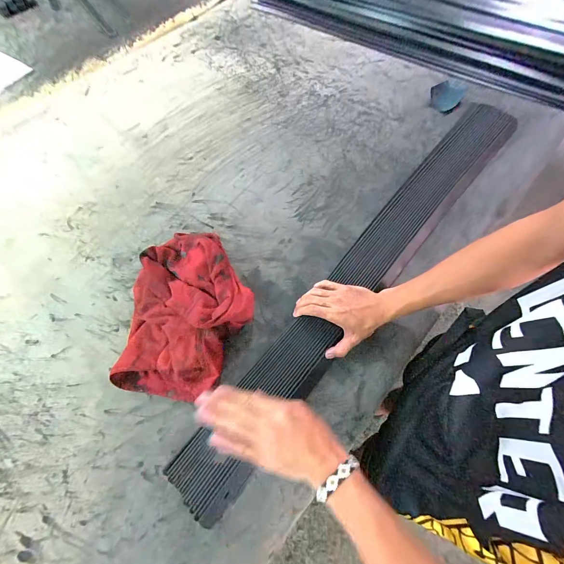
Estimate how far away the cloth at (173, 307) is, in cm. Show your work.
Opposite edges: (210, 233), (167, 398)
Physical span ≈ 32.0 cm
Span in the image = sqrt((210 - 167)^2 + (398 - 233)^2) = 171 px
Focal length ≈ 270 px
Distance = focal length * physical span / span in the image = 270 * 32.0 / 171 = 50.5 cm
